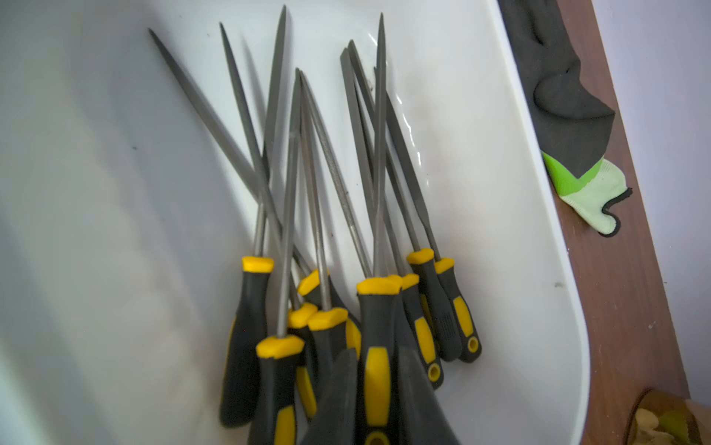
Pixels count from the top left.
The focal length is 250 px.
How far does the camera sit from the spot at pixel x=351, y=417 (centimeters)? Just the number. 6.2
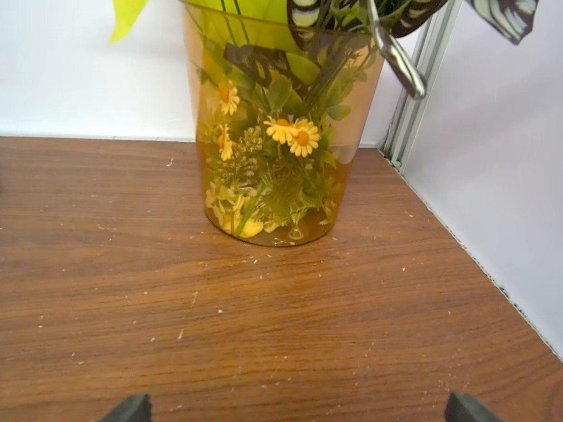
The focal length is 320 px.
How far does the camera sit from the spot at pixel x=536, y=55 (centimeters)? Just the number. 31.0
